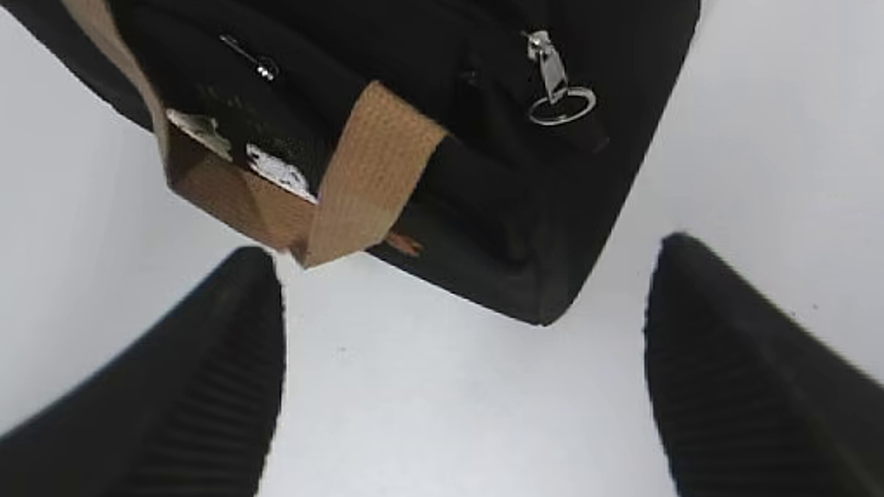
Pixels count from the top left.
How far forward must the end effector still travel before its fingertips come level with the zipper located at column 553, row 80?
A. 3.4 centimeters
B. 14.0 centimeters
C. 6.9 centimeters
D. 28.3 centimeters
B
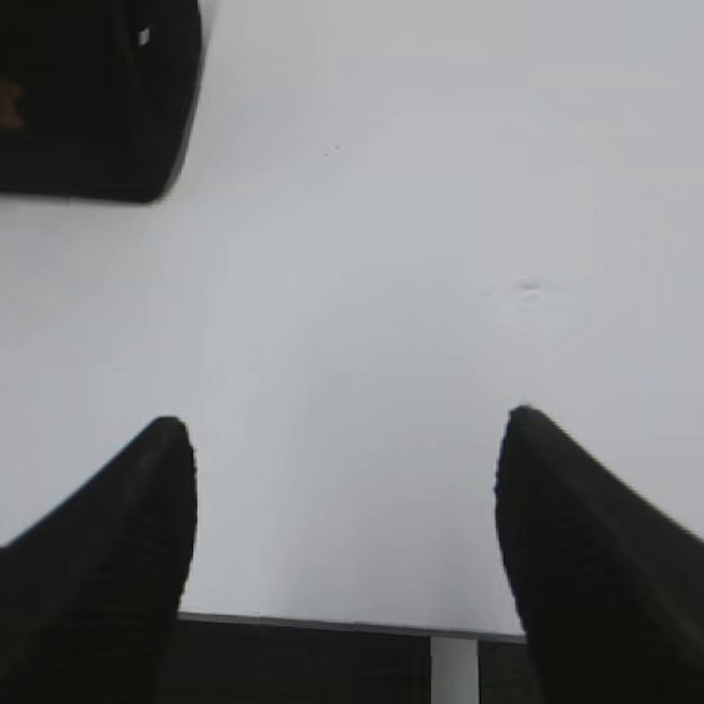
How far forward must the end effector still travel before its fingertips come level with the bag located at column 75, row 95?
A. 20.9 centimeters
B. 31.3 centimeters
B
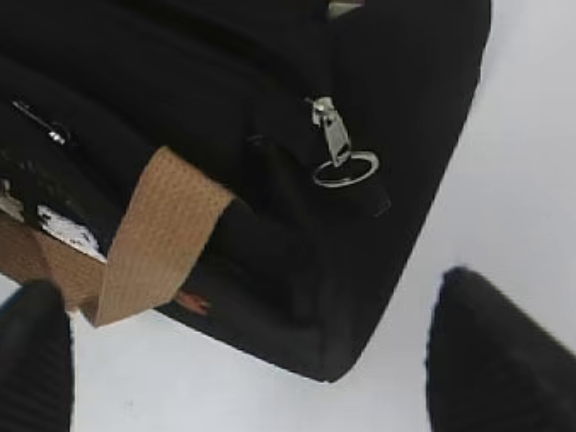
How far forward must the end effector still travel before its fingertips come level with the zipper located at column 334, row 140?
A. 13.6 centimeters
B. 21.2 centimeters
A
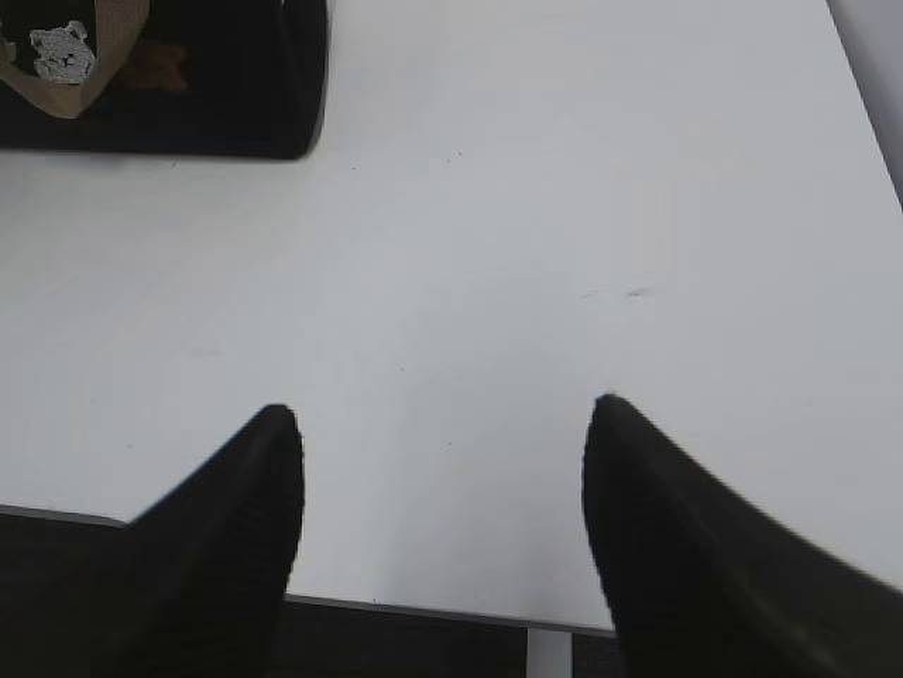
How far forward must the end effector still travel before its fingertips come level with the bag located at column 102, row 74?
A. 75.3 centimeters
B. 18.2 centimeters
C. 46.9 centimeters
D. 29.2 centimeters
D
